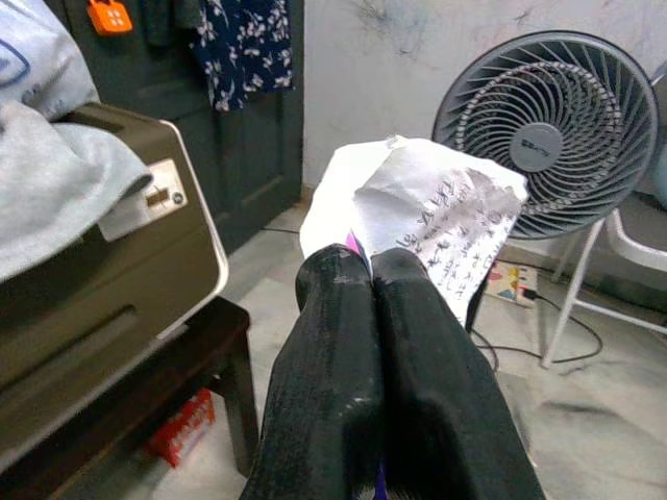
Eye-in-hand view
**Question:** Could you work out the distance between the surface at column 471, row 32 and the paper at column 426, row 213?
A. 124.1 cm
B. 260.9 cm
C. 548.5 cm
D. 1153.0 cm
**Answer:** A

**Question:** Distance of the surface at column 360, row 313 from the lens?
A. 3.6 cm
B. 6.9 cm
**Answer:** B

**Question:** How far is the paper at column 426, row 213 from where the picture was taken?
A. 12.4 cm
B. 8.2 cm
**Answer:** A

